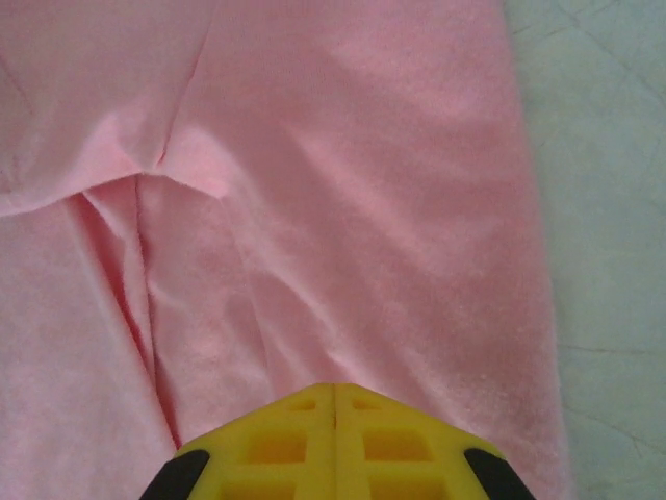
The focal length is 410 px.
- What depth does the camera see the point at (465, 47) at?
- 101 mm
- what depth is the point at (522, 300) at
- 102 mm
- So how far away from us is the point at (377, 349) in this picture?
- 113 mm
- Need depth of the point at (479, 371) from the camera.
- 106 mm
